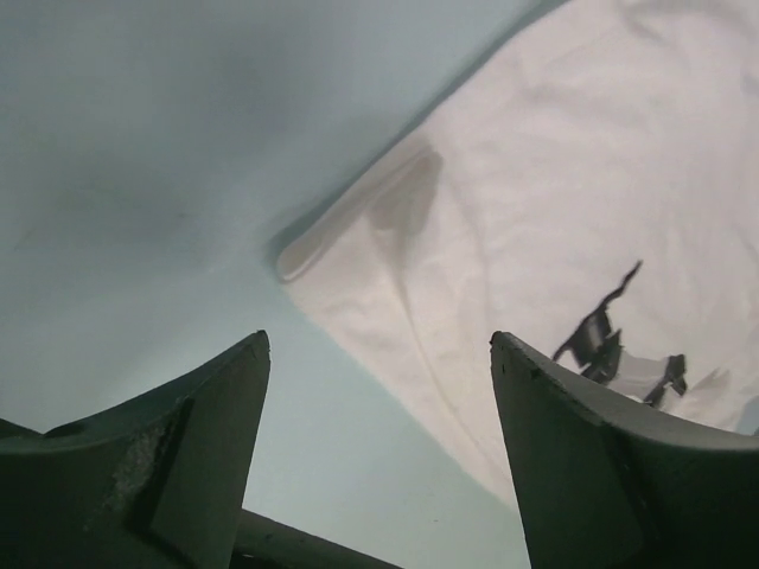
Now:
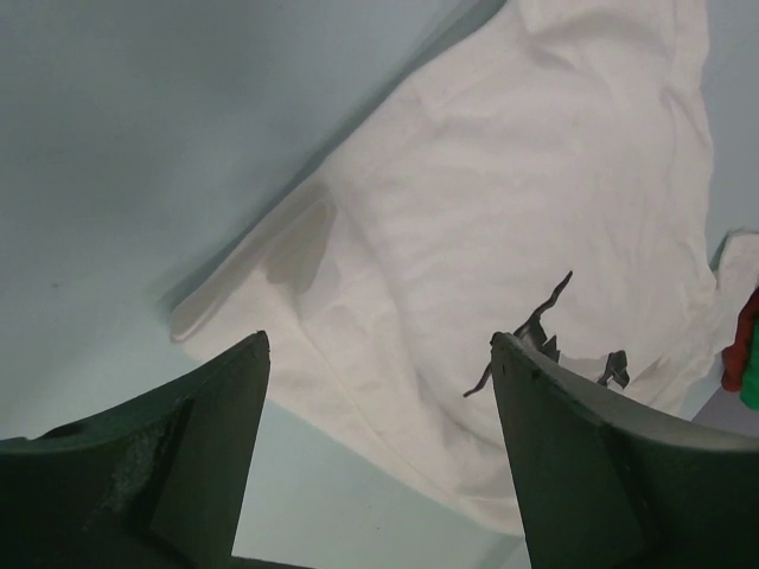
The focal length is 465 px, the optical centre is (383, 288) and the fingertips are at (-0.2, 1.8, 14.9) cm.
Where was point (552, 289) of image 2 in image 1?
[621, 278]
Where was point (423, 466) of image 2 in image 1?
[491, 448]
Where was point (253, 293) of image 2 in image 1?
[357, 240]
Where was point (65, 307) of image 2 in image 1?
[188, 237]
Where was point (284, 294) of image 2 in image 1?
[384, 245]
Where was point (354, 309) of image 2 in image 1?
[446, 269]
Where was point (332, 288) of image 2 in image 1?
[429, 244]
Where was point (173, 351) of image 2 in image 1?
[280, 291]
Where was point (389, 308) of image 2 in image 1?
[476, 273]
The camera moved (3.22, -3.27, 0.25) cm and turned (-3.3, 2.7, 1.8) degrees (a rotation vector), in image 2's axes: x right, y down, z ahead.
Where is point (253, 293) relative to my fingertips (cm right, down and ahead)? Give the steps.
Same point in image 1: (357, 240)
Lens distortion: small
Without the rotation = (357, 240) rotated by (3.3, -2.7, -1.8) degrees = (333, 214)
Parallax in x = 333 − 253 = 80 px
Pixels from centre = 333 − 383 = -50 px
Depth = (focal length × move right − pixels from centre × move ahead) ÷ parallax = (465 × 3.22 − (-50) × 0.25) ÷ 80 = (1497.3 − (-12.5)) ÷ 80 = 1509.8 ÷ 80 = 18.9 cm
Right of the camera = (x − centre x) × depth ÷ focal length = (253 − 383) × 18.9 ÷ 465 = -5.3 cm
Down from the camera = (y − centre y) × depth ÷ focal length = (293 − 288) × 18.9 ÷ 465 = 0.2 cm
From the fingertips = (right, down, depth) − fingertips = (-5.3, 0.2, 18.9) − (-0.2, 1.8, 14.9) = (-5.1, -1.6, 4.0) cm
Between the fingers? no
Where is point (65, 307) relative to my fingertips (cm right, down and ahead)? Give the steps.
Same point in image 1: (188, 237)
Lens distortion: small
Without the rotation = (188, 237) rotated by (3.3, -2.7, -1.8) degrees = (158, 215)
Parallax in x = 158 − 65 = 93 px
Pixels from centre = 158 − 383 = -225 px
Depth = (focal length × move right − pixels from centre × move ahead) ÷ parallax = (465 × 3.22 − (-225) × 0.25) ÷ 93 = (1497.3 − (-56.25)) ÷ 93 = 1553.55 ÷ 93 = 16.7 cm
Right of the camera = (x − centre x) × depth ÷ focal length = (65 − 383) × 16.7 ÷ 465 = -11.4 cm
Down from the camera = (y − centre y) × depth ÷ focal length = (307 − 288) × 16.7 ÷ 465 = 0.7 cm
From the fingertips = (right, down, depth) − fingertips = (-11.4, 0.7, 16.7) − (-0.2, 1.8, 14.9) = (-11.2, -1.1, 1.8) cm
Between the fingers? no
